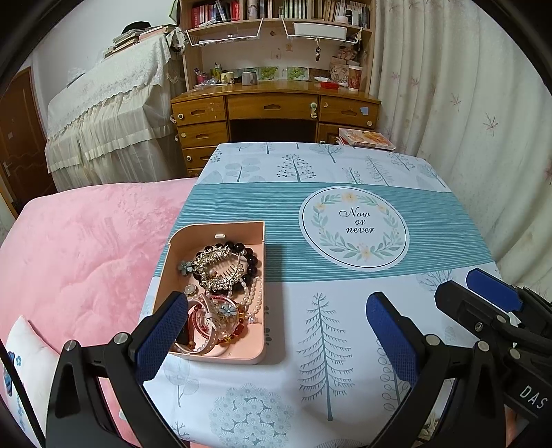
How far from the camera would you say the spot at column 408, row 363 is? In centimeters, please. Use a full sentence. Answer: From the lens, the spot at column 408, row 363 is about 6.0 centimeters away.
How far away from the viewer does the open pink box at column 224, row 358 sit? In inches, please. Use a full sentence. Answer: Along the camera's viewing axis, the open pink box at column 224, row 358 is 6.8 inches out.
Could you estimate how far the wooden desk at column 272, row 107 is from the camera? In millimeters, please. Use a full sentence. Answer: From where the picture was taken, the wooden desk at column 272, row 107 is about 987 millimeters away.
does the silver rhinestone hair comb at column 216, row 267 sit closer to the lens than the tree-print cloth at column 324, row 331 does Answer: No
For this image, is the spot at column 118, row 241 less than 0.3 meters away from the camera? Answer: No
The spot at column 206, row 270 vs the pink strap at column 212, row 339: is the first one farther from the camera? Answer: Yes
